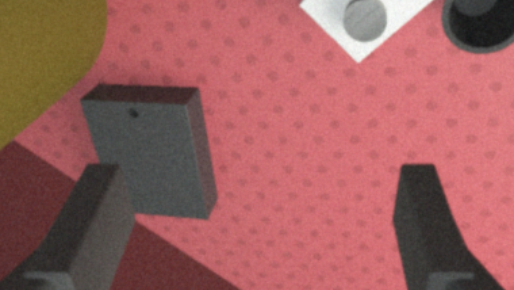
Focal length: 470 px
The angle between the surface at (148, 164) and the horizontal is 0 deg.
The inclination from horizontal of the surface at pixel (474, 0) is 0 deg.
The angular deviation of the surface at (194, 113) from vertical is 2 deg.
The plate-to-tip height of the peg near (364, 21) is 0.4 in.
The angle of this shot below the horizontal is 52 deg.
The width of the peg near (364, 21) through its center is 1.2 in.
